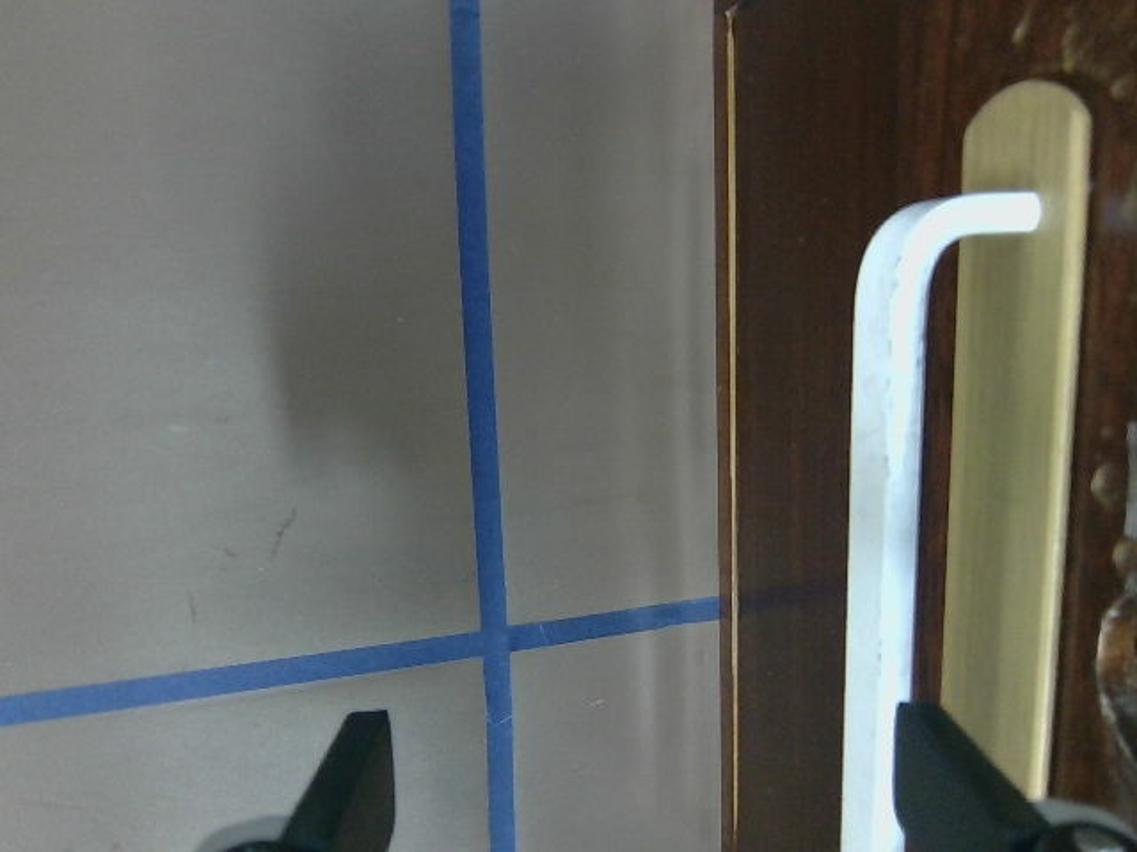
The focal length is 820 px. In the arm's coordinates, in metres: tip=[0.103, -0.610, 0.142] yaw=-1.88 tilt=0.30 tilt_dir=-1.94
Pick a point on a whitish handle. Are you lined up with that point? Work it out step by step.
Whitish handle: at (885, 535)
Spot straight below the gripper: (490, 538)
Error right in the picture ≈ 0.047 m
Error up in the picture ≈ 0.036 m
Picture right, in the arm's axes = (cos(yaw), sin(yaw)) = (cos(-1.88), sin(-1.88)) = (-0.304, -0.953)
Picture up, in the arm's axes = (-sin(yaw), cos(yaw)) = (0.953, -0.304)
Move = error right × picture right + error up × picture up = 0.047 × (-0.304, -0.953) + 0.036 × (0.953, -0.304) = (0.020, -0.056) m
Goal = tip + move = (0.103, -0.610) + (0.020, -0.056) = (0.123, -0.666) m
Length of the move = √(0.020² + (-0.056)²) = 0.059 m
Lined up (within 0.02 m)? 0.059 ≥ 0.02, so no
